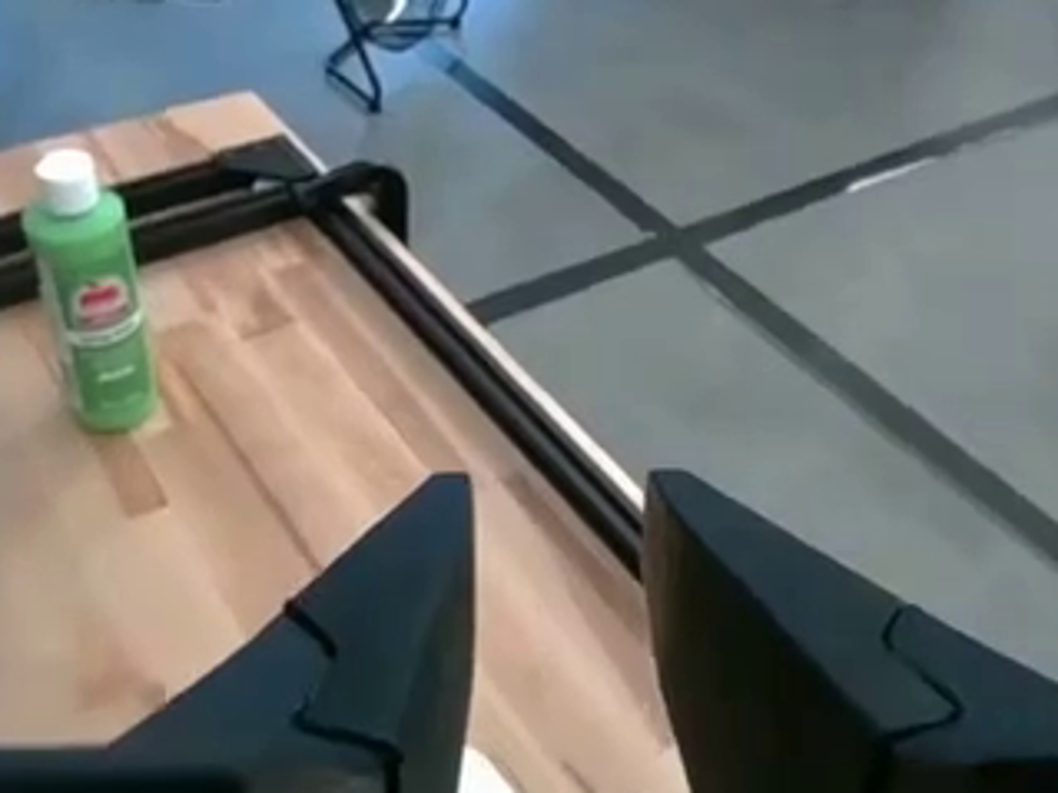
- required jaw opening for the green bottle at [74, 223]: 4.6 cm.
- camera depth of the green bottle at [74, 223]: 53.1 cm.
